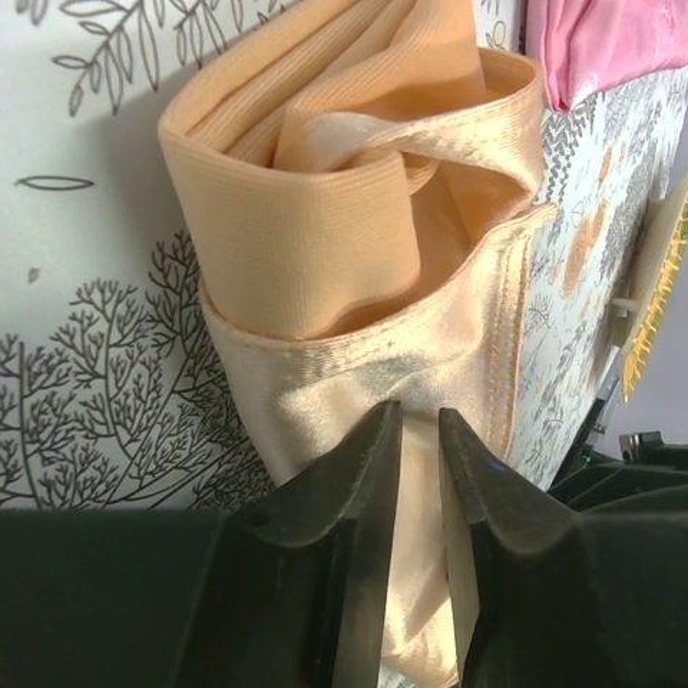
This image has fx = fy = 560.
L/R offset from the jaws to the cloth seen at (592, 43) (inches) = 2.1 to the right
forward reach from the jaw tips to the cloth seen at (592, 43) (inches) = 3.9
